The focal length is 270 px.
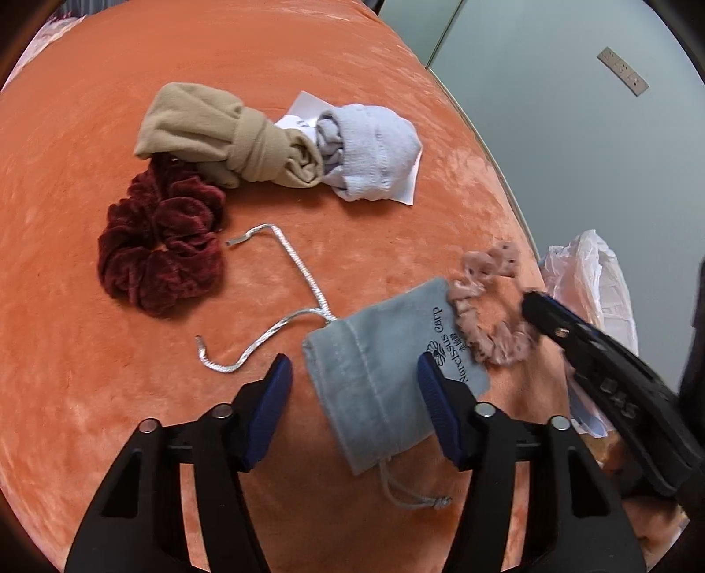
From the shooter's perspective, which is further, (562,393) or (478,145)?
(478,145)

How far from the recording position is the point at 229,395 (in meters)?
0.11

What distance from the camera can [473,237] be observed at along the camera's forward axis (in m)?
0.19

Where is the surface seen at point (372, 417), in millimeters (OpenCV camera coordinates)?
(8, 59, 112)

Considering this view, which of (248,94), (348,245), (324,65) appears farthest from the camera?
(324,65)

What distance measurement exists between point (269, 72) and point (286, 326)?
9.99 inches

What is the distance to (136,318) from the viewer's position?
0.10 metres

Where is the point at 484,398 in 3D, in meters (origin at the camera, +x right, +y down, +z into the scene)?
(0.080, 0.068, 0.143)

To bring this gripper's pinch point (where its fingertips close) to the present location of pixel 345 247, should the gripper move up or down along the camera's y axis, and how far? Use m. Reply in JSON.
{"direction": "up", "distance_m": 0.057}

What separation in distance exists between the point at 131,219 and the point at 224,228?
0.177 feet

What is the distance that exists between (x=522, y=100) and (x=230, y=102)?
4.564ft

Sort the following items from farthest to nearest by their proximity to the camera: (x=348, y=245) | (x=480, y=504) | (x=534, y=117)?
1. (x=534, y=117)
2. (x=348, y=245)
3. (x=480, y=504)

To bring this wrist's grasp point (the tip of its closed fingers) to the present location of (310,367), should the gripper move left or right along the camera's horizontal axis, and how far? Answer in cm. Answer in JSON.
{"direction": "left", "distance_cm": 1.9}

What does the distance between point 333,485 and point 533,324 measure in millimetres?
144

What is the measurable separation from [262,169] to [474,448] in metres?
0.15

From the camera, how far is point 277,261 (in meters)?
0.14

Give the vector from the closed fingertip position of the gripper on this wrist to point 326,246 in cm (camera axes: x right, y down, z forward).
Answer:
(-1.5, -5.7, 1.9)

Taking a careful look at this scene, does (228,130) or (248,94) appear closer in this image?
(228,130)

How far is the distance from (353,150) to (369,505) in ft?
0.61

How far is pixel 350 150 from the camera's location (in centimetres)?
13.4

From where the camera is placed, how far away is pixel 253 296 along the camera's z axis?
0.13 metres

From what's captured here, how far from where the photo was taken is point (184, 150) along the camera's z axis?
0.328ft

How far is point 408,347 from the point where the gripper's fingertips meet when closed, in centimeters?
2.8

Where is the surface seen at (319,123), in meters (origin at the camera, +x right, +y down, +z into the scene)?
(-0.020, -0.094, 0.136)

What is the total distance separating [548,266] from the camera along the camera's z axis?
259mm

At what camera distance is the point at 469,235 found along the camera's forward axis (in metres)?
0.19

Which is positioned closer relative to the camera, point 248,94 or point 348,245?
point 348,245
